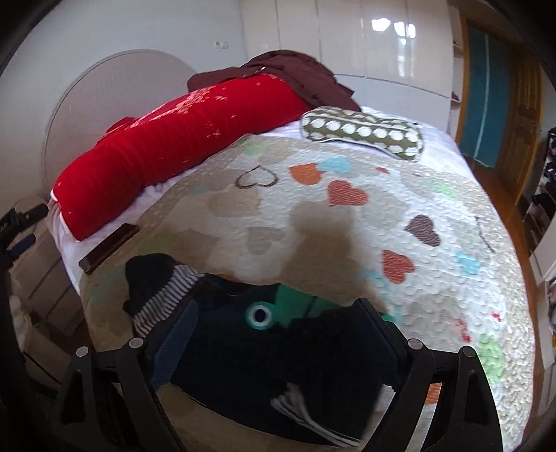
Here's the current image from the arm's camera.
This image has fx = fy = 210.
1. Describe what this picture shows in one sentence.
A bed with a heart-patterned cover holds a red bolster, a patterned pillow and some dark clothing, with dark gripper parts in the foreground.
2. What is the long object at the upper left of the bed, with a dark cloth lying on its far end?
It is a long red bolster.
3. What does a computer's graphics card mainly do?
It mainly produces the images shown on the screen.
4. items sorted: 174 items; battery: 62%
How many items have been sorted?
174 items have been sorted.
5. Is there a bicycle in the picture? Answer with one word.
No
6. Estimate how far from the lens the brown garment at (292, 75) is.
The brown garment at (292, 75) sits about 69 cm away.
